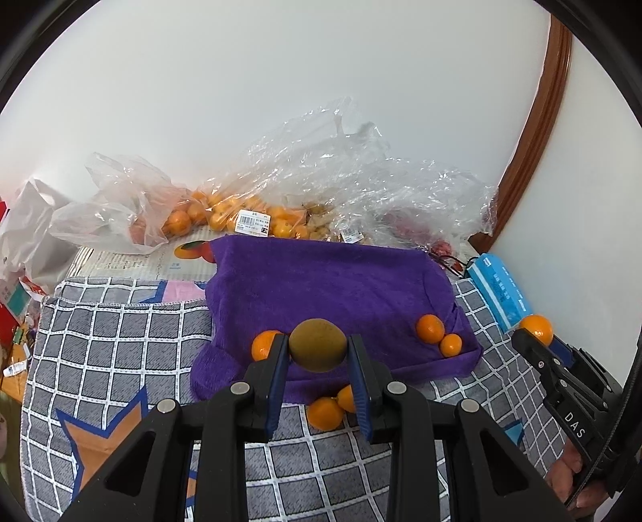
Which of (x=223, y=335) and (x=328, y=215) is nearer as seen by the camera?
(x=223, y=335)

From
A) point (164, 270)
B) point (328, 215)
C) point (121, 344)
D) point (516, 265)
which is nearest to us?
point (121, 344)

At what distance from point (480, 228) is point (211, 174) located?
590 mm

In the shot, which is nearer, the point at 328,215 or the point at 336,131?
the point at 336,131

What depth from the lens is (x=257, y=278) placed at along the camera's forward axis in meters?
0.31

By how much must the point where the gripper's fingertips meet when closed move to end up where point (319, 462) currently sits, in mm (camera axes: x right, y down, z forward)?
(3, 138, 55)

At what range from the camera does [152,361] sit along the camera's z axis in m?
0.21

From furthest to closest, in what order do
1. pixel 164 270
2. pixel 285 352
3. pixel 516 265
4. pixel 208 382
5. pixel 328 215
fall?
pixel 516 265 → pixel 328 215 → pixel 164 270 → pixel 208 382 → pixel 285 352

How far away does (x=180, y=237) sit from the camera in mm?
346

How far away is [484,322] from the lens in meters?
0.36

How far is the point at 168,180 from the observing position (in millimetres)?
281

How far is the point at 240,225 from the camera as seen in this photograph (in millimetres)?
367

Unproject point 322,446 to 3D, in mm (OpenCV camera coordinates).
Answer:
(6, 161, 199)

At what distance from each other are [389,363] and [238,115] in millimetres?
428

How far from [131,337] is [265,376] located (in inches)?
9.29

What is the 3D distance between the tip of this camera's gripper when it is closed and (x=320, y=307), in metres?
0.18

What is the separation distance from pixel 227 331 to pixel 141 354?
10.8cm

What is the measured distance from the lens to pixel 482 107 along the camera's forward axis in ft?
1.17

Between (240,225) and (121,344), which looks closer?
(121,344)

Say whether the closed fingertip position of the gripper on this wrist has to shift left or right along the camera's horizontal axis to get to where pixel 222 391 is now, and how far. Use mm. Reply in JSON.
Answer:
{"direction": "left", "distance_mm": 30}

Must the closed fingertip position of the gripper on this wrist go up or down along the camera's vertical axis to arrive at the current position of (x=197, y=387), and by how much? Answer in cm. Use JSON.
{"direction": "down", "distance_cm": 6.3}

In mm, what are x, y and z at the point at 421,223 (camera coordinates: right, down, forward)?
(176, -92, 380)

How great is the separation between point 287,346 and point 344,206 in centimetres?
31.3

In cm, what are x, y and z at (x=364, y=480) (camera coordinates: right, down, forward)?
(4.6, 19.4, 17.6)

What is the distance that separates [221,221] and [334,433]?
0.34 meters

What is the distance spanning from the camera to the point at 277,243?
1.106 feet

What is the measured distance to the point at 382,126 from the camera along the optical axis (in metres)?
0.39
